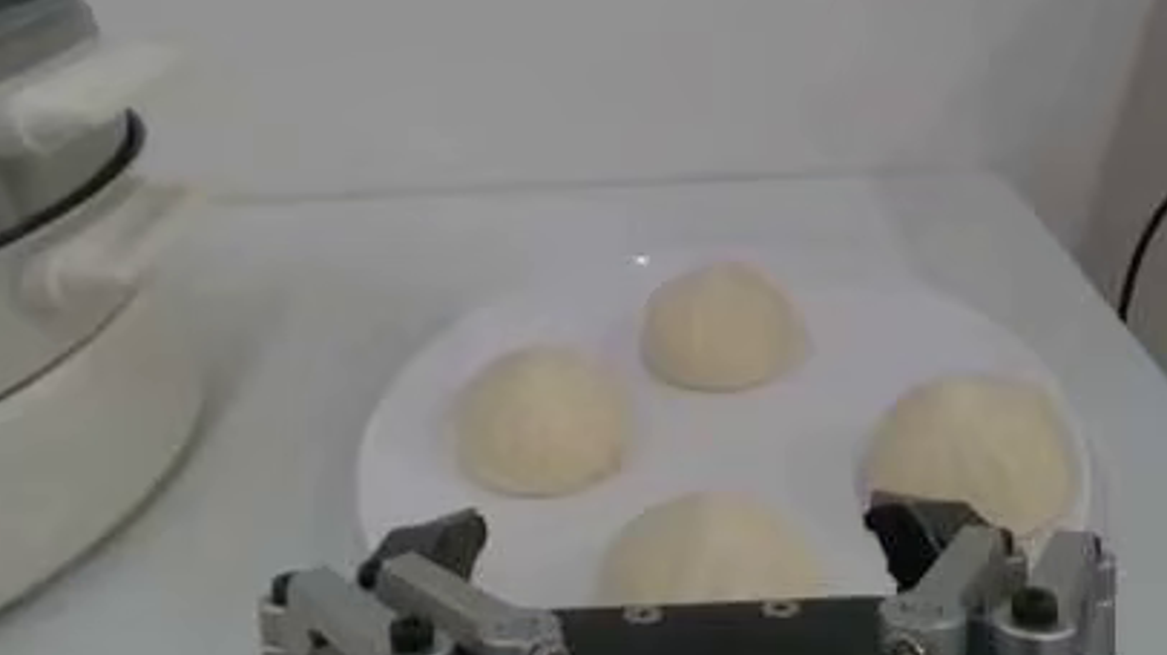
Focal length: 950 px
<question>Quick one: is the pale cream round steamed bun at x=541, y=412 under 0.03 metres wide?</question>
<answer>no</answer>
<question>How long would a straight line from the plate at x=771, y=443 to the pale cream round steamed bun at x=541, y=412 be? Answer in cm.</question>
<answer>10.7 centimetres</answer>
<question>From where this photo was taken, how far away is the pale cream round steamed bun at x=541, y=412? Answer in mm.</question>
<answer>433 millimetres</answer>
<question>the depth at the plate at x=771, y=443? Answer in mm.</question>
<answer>439 millimetres</answer>
